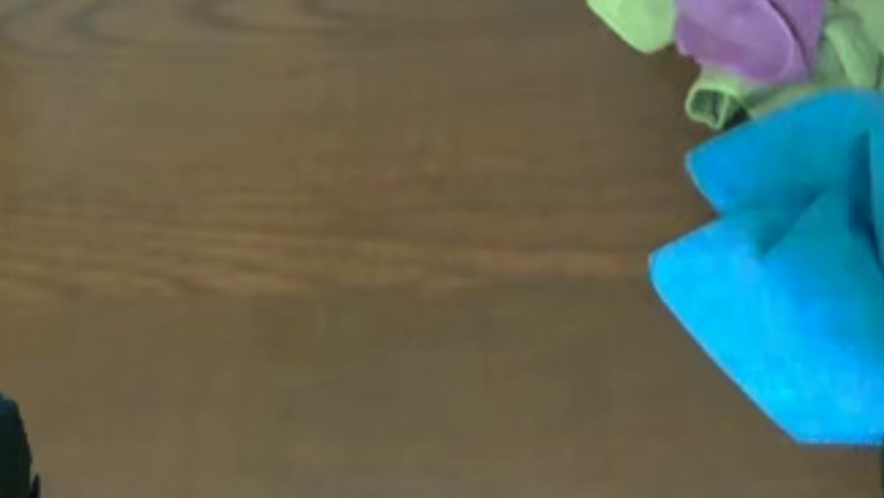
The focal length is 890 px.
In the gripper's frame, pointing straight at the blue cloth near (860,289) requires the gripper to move down.
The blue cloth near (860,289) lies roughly 0.375 m from the fingertips.
